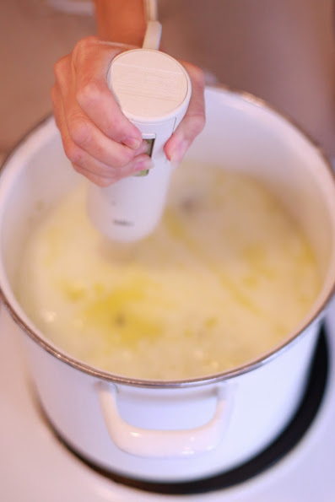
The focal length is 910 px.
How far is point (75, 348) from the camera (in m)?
0.827
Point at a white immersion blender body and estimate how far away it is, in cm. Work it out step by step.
Position in the image: (155, 121)
Edges: (125, 241), (159, 51)
Size in the image = sqrt((159 - 125)^2 + (241 - 51)^2) = 193 px
Real size: about 14.0 cm
Distance from the camera = focal length * real size / size in the image = 910 * 14.0 / 193 = 66.0 cm
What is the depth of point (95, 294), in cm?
87.5
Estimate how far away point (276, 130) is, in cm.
88.1
